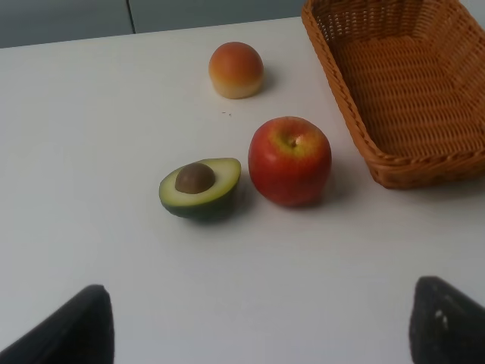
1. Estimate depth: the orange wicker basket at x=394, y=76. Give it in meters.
Its depth is about 0.575 meters.
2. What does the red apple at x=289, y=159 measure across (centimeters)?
The red apple at x=289, y=159: about 7.9 centimeters.
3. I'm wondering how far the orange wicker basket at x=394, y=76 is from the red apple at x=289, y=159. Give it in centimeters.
It comes to 23.8 centimeters.
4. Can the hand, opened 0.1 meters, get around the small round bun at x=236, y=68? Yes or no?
Yes
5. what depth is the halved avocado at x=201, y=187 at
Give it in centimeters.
About 43.6 centimeters.
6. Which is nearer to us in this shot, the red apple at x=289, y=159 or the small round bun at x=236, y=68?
The red apple is closer to the camera.
